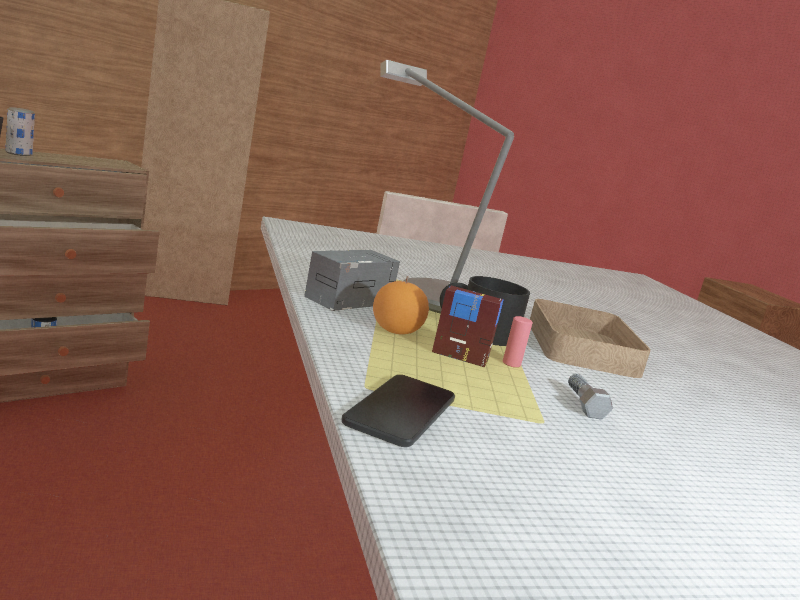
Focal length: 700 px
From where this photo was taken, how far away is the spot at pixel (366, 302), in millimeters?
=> Around 1048 mm.
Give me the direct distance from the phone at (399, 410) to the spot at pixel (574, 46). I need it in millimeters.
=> Around 3557 mm.
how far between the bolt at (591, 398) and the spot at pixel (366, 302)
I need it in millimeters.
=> Around 382 mm.
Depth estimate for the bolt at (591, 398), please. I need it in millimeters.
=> Around 801 mm.
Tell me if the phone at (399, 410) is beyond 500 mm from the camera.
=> Yes.
